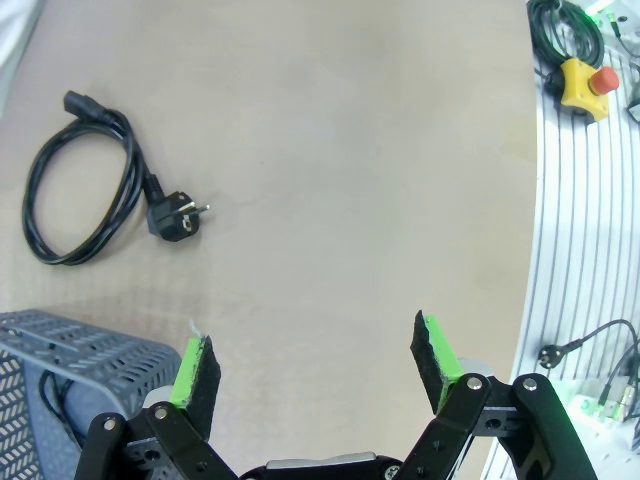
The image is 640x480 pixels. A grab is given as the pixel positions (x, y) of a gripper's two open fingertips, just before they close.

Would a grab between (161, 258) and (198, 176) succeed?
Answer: Yes

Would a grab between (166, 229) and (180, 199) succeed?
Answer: No

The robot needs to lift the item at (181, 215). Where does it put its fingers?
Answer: [[172, 253], [187, 181]]

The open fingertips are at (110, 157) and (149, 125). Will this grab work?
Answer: Yes

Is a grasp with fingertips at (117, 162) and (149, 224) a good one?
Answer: No

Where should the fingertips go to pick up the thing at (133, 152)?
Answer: [[112, 180], [139, 242]]

